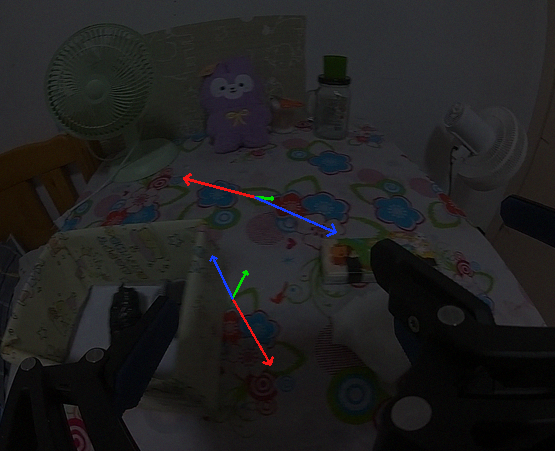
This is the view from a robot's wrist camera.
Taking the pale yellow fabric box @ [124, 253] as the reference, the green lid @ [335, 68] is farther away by 22.6 cm.
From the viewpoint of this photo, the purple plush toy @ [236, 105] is 51.3 cm away.
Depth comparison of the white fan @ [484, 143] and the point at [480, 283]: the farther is the white fan @ [484, 143].
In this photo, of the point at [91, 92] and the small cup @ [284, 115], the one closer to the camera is the point at [91, 92].
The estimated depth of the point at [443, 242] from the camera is 33.4 cm.
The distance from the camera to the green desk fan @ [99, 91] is 33.1 cm.
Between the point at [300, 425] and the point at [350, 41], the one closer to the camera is the point at [300, 425].
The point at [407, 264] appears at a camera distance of 7.9 cm.
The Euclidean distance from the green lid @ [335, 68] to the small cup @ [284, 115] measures 16.3 cm.
